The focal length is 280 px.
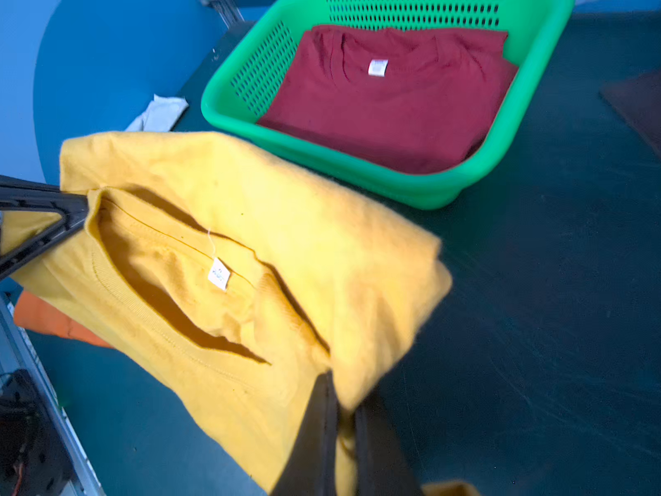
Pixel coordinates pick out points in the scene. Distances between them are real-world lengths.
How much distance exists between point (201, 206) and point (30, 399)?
455 millimetres

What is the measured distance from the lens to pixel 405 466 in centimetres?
6.2

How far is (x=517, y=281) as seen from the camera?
0.830ft

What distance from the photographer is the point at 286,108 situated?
1.336ft

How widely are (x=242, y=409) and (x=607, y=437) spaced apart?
0.25 m

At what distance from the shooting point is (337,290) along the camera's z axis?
95mm

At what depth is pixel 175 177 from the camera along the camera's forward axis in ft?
0.55

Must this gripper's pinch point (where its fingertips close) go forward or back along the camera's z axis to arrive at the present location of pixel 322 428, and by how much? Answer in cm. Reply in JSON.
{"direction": "back", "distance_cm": 2.4}

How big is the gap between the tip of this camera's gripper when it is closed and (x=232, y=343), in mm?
94

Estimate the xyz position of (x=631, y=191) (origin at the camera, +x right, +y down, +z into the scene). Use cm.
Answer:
(27.6, -4.8, 25.0)

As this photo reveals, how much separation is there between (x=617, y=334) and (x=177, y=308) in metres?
0.33

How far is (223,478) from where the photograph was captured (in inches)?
10.54

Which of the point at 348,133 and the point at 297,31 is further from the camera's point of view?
the point at 297,31

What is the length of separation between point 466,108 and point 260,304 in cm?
29.6

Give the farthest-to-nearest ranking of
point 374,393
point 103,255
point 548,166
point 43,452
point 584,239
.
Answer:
point 43,452 > point 548,166 > point 584,239 > point 103,255 > point 374,393

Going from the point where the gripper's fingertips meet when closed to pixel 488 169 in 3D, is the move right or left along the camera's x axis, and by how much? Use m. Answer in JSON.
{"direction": "right", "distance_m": 0.114}

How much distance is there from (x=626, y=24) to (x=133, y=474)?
0.73 metres

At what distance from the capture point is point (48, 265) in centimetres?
19.6

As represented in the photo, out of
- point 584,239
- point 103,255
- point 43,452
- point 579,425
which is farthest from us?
point 43,452

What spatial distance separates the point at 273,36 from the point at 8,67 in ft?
1.47

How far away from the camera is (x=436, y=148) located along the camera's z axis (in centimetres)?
29.7

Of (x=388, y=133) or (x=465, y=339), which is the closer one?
(x=465, y=339)

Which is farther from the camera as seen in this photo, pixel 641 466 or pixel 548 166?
pixel 548 166

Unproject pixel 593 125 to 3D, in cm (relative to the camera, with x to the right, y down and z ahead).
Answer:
(27.7, -12.1, 28.6)

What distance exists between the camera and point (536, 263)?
9.96 inches

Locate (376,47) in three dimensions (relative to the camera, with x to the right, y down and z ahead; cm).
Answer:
(6.6, -26.6, 38.8)

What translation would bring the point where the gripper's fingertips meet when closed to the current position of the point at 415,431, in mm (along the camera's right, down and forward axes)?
(65, 93, 137)
